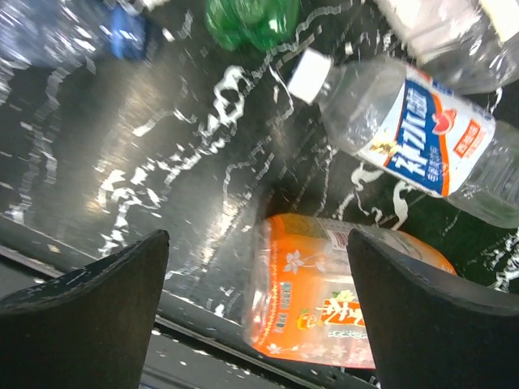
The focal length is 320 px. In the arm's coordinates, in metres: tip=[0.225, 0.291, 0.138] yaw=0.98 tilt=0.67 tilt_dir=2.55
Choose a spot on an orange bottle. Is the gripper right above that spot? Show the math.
Orange bottle: at (302, 312)
Going straight down, the gripper lands at: (261, 192)
Gap right in the image ≈ 0.027 m
Gap up in the image ≈ -0.067 m
Image right, in the arm's axes = (cos(yaw), sin(yaw)) = (cos(0.98), sin(0.98)) = (0.557, 0.830)
Image up, in the arm's axes = (-sin(yaw), cos(yaw)) = (-0.830, 0.557)
Move = gap right * image right + gap up * image up = 0.027 * (0.557, 0.830) + (-0.067) * (-0.830, 0.557) = (0.071, -0.015) m
Target = tip + move = (0.225, 0.291) + (0.071, -0.015) = (0.296, 0.276) m
Distance to move = sqrt(0.071^2 + (-0.015)^2) = 0.073 m
Lined up (within 0.02 m)? 0.073 >= 0.02, so no
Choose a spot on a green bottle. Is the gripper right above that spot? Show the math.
Green bottle: at (263, 23)
Going straight down, the gripper lands at: (261, 192)
Gap right in the image ≈ 0.003 m
Gap up in the image ≈ 0.112 m
Image right, in the arm's axes = (cos(yaw), sin(yaw)) = (cos(0.98), sin(0.98)) = (0.557, 0.830)
Image up, in the arm's axes = (-sin(yaw), cos(yaw)) = (-0.830, 0.557)
Move = gap right * image right + gap up * image up = 0.003 * (0.557, 0.830) + 0.112 * (-0.830, 0.557) = (-0.091, 0.065) m
Target = tip + move = (0.225, 0.291) + (-0.091, 0.065) = (0.134, 0.356) m
Distance to move = sqrt((-0.091)^2 + 0.065^2) = 0.112 m
Lined up (within 0.02 m)? 0.112 >= 0.02, so no
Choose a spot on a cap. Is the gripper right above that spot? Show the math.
Cap: at (310, 73)
Going straight down, the gripper lands at: (261, 192)
Gap right in the image ≈ 0.033 m
Gap up in the image ≈ 0.086 m
Image right, in the arm's axes = (cos(yaw), sin(yaw)) = (cos(0.98), sin(0.98)) = (0.557, 0.830)
Image up, in the arm's axes = (-sin(yaw), cos(yaw)) = (-0.830, 0.557)
Move = gap right * image right + gap up * image up = 0.033 * (0.557, 0.830) + 0.086 * (-0.830, 0.557) = (-0.053, 0.075) m
Target = tip + move = (0.225, 0.291) + (-0.053, 0.075) = (0.172, 0.366) m
Distance to move = sqrt((-0.053)^2 + 0.075^2) = 0.092 m
Lined up (within 0.02 m)? 0.092 >= 0.02, so no
